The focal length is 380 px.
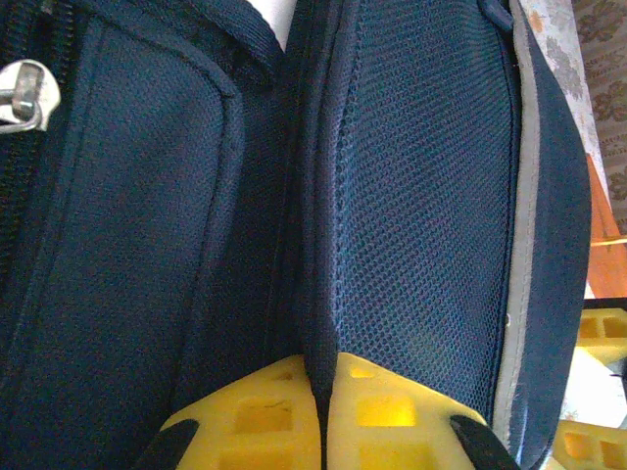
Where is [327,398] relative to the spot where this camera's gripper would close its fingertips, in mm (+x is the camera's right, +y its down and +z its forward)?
(0, -3, -21)

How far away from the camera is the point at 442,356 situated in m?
0.116

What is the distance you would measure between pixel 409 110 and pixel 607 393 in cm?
53.7

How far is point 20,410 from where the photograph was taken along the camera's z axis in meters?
0.076

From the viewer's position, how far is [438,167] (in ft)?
0.422

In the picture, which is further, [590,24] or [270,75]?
[590,24]

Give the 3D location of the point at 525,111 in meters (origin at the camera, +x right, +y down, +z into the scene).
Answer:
(0.090, -0.053, 0.163)

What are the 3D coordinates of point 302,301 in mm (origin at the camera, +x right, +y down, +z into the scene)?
(-3, 15, 90)

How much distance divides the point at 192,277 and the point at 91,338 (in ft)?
0.083

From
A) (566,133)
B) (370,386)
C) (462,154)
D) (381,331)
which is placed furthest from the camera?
(566,133)

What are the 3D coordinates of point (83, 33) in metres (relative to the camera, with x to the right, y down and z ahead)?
(-0.057, -0.049, 0.092)

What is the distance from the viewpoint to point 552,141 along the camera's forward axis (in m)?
0.167

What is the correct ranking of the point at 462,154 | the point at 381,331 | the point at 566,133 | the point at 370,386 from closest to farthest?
the point at 370,386 → the point at 381,331 → the point at 462,154 → the point at 566,133

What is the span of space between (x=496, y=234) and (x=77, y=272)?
0.137 m

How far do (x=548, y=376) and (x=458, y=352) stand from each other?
0.203 feet

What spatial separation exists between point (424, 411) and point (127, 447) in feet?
0.213

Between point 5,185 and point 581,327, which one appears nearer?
point 5,185

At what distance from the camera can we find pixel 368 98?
0.112 meters

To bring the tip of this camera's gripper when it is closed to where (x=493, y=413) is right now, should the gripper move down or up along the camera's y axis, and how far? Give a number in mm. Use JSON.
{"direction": "down", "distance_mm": 28}

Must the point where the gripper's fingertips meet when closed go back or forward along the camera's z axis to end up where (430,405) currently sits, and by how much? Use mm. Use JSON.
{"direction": "back", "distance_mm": 27}

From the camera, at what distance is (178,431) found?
61 mm

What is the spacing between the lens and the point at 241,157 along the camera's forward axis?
0.358 ft

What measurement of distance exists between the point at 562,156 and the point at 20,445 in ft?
0.698

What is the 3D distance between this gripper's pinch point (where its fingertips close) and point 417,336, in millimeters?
32

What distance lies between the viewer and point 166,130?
0.322 ft

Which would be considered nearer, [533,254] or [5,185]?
[5,185]

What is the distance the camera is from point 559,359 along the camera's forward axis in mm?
160
